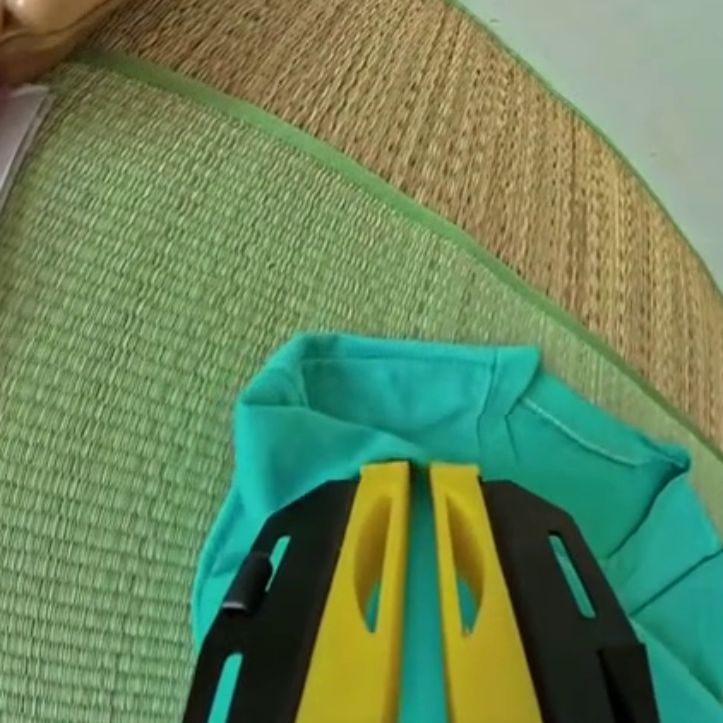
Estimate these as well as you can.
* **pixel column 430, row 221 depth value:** 0.398 metres
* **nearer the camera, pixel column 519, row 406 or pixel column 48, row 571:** Pixel column 48, row 571
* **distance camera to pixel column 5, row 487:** 0.200 metres
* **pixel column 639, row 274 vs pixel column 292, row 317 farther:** Pixel column 639, row 274
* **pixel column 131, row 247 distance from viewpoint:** 0.269 metres
